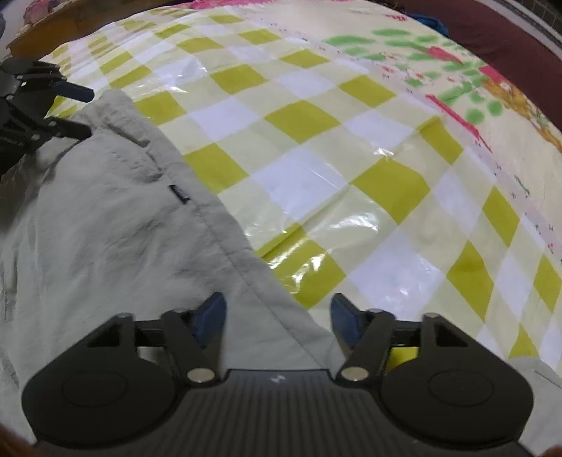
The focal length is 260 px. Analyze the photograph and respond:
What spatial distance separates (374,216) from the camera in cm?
18.5

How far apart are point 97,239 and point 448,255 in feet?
0.869

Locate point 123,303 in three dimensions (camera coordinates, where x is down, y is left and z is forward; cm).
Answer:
(4.1, 8.9, 12.7)

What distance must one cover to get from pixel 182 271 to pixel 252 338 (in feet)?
0.177

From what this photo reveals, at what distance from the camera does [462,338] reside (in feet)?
0.204

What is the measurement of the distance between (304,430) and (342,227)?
0.501 feet

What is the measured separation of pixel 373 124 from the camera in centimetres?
23.8

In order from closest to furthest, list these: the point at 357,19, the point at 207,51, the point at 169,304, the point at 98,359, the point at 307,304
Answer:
the point at 98,359 → the point at 169,304 → the point at 307,304 → the point at 207,51 → the point at 357,19

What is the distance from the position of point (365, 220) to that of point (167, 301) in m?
0.143

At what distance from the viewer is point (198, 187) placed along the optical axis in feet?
0.607

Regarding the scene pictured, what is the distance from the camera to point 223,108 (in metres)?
0.243

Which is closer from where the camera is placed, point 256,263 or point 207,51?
point 256,263

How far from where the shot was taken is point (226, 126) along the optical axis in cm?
22.8

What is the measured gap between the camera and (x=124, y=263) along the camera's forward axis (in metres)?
0.149

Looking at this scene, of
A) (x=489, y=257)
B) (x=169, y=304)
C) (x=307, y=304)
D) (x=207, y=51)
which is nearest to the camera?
(x=169, y=304)

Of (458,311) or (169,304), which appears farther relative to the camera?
(458,311)

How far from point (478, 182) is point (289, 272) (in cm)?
23.8

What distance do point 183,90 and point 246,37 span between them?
19.1cm

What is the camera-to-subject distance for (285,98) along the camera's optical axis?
0.255 meters

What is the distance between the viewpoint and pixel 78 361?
47 millimetres

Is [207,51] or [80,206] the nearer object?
[80,206]

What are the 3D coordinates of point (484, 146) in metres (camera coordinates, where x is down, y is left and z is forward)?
(-0.115, -0.277, 0.253)

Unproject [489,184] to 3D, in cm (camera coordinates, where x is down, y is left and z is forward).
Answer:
(-5.6, -24.3, 22.4)
